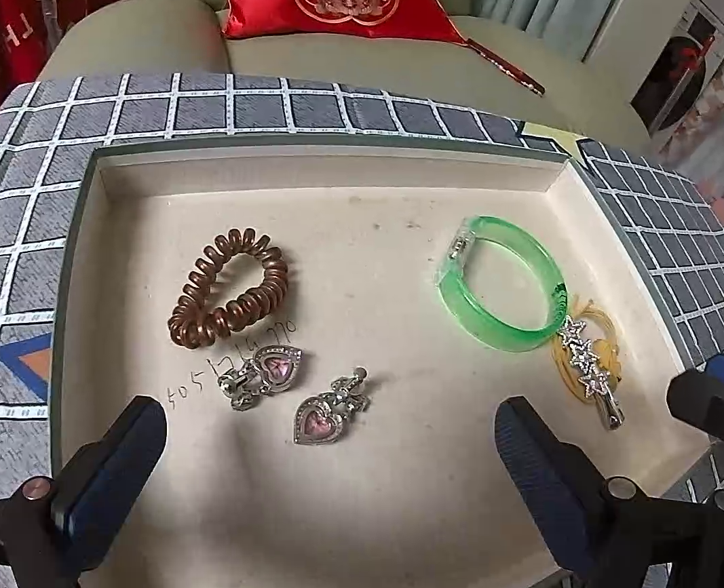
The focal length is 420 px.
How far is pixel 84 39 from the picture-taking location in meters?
0.35

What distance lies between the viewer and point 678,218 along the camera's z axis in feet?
1.14

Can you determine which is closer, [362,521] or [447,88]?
[362,521]

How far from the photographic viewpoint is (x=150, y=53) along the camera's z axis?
37.0 cm

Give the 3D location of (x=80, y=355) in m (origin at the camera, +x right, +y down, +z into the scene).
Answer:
(-0.100, 0.023, 0.125)

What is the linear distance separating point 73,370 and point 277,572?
0.325ft

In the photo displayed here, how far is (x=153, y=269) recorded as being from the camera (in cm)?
16.7

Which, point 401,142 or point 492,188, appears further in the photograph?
point 492,188

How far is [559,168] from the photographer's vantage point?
25.8 centimetres

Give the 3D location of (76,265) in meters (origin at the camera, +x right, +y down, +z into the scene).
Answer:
(-0.108, -0.010, 0.133)

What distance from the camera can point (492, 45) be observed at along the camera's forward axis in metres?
0.68

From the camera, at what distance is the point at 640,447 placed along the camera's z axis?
0.18 m

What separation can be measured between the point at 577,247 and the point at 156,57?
0.45 m

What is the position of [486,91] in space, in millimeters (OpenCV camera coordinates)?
(186, -293, 542)

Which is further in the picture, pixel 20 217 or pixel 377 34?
pixel 377 34

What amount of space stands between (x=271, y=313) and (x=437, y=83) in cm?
48.7

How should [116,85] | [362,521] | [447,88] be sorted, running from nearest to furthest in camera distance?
1. [362,521]
2. [116,85]
3. [447,88]

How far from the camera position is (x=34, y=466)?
0.370ft

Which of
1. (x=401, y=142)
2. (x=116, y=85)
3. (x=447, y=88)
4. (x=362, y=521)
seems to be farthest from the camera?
(x=447, y=88)

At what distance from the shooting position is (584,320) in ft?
0.71

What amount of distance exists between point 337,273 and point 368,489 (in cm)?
9.5

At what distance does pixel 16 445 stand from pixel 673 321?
0.33 metres

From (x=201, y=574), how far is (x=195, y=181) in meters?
0.17
